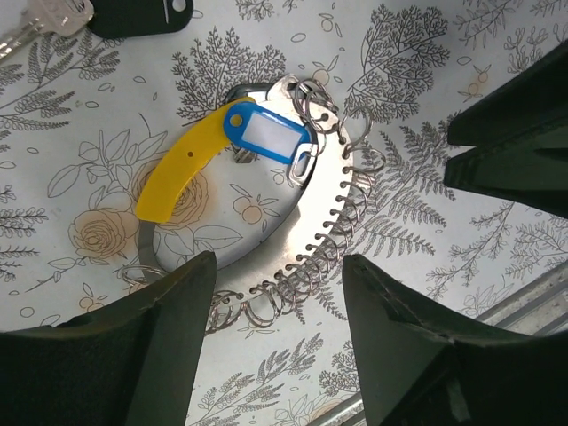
- camera to the point at column 417, row 364 distance pls
Measure in centimetres.
- 7.0 cm
- Find which of the point at column 74, row 393 and the point at column 209, row 29 lies farther from the camera.
- the point at column 209, row 29
- How do the point at column 398, row 303 and the point at column 51, row 95 compare, which is closer to the camera?
- the point at column 398, row 303
- Depth reading at the point at column 487, row 219? Measure in centimetres.
- 22.9 cm
- Range to the point at column 255, row 230? Measure in centimetres.
- 19.3 cm
- From the point at column 487, row 219, how far is the point at column 209, row 29? Measure in centimetres.
- 20.5 cm
